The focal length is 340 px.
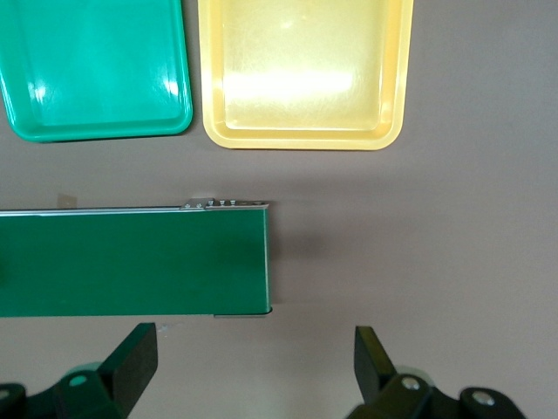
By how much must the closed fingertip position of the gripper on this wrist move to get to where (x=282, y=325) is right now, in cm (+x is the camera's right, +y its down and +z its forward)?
(1.4, 12.7, 38.7)

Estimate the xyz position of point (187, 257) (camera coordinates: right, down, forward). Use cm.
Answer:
(-12.6, 6.2, 45.3)

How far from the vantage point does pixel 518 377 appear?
56.7cm

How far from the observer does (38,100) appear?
0.470 m

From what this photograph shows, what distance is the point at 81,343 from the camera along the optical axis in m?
0.567

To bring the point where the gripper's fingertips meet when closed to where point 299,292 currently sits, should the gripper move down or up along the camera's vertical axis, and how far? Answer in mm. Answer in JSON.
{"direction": "down", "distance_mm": 70}

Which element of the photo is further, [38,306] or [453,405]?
[38,306]

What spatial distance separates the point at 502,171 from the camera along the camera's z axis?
0.485 metres

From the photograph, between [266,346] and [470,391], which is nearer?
[470,391]

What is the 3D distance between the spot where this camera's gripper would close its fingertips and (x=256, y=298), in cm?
31.3

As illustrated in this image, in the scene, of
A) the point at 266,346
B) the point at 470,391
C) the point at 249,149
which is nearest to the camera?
the point at 470,391

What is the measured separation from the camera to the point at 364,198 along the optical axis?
0.498 meters

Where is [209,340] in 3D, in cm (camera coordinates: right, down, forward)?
(-11.9, 21.5, 56.1)

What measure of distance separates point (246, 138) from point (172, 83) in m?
0.128

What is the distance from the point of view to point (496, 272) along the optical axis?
1.714 feet

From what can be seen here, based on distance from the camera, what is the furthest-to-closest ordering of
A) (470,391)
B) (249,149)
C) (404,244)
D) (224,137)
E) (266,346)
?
(266,346), (404,244), (249,149), (224,137), (470,391)

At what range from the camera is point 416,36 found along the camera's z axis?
1.454 feet

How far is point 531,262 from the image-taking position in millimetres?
517

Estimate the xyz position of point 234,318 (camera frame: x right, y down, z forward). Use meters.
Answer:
(-0.075, 0.175, 0.549)

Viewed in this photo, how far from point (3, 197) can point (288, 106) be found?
451 mm

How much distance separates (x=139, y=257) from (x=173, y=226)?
6.7cm

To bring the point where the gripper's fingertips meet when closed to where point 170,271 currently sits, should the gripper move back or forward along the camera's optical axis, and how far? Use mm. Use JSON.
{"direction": "forward", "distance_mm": 294}

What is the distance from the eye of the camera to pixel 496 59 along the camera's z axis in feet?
1.472

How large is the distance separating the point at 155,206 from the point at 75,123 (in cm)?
16.0

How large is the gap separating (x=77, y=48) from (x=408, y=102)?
45.8cm

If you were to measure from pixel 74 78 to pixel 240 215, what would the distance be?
0.300 metres

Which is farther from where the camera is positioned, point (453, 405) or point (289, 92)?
point (289, 92)
